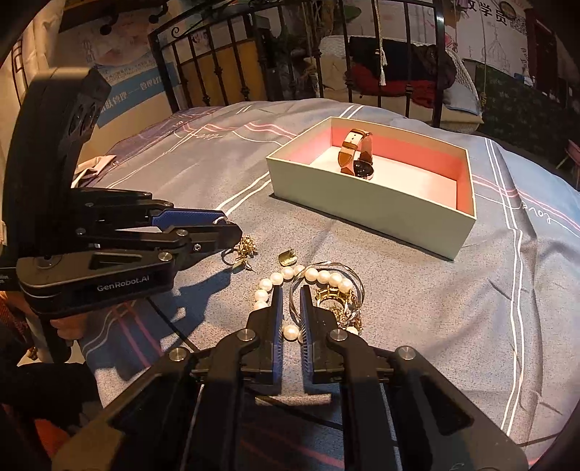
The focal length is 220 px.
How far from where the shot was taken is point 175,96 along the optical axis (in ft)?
3.103

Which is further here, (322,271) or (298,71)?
(298,71)

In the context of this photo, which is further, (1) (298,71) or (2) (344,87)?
(1) (298,71)

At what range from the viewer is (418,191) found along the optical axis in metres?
0.224

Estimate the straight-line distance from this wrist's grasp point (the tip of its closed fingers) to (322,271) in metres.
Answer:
0.038

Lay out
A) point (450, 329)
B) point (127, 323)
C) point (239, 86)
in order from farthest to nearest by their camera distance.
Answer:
1. point (239, 86)
2. point (127, 323)
3. point (450, 329)

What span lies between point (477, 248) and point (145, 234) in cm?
25.8

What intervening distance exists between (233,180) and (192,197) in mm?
56

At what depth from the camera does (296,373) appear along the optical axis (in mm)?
113

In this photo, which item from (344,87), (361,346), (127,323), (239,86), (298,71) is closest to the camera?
(361,346)

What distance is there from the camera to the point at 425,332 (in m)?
0.115

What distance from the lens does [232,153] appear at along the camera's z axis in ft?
1.074

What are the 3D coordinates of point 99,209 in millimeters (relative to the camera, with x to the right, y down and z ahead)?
(-127, -17, 108)

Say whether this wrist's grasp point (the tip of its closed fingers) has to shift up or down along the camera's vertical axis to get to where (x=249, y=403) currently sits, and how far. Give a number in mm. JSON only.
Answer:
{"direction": "down", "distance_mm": 60}

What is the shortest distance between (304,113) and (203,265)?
0.339 meters

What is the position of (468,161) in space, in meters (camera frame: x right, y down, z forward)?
(0.196, -0.079, 0.175)

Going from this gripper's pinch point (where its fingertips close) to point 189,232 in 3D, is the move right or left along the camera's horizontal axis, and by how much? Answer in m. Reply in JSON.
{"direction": "left", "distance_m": 0.062}

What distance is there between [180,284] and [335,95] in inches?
54.14

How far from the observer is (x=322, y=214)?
0.701 ft

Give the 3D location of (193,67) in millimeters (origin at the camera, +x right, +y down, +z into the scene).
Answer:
(-460, -803, 778)

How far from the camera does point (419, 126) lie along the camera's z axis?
0.346 m

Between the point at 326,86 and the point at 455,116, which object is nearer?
the point at 455,116

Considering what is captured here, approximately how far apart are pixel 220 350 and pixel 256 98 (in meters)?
1.007

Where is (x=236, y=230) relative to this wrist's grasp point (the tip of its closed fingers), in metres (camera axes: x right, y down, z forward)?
(-0.038, -0.039, 0.026)

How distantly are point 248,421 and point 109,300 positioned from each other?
0.097 m

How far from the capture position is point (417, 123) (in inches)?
14.08

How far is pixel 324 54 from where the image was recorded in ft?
3.886
